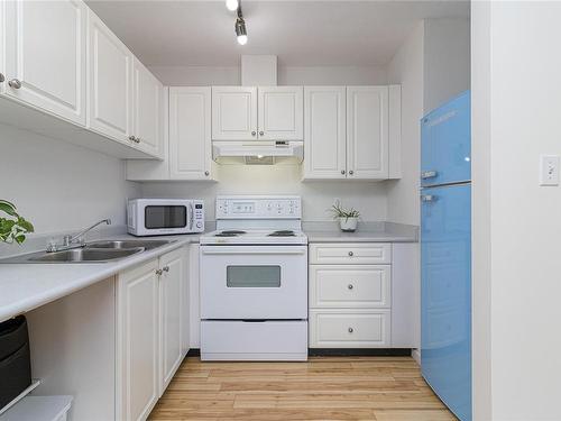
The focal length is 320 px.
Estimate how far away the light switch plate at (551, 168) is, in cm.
123.3
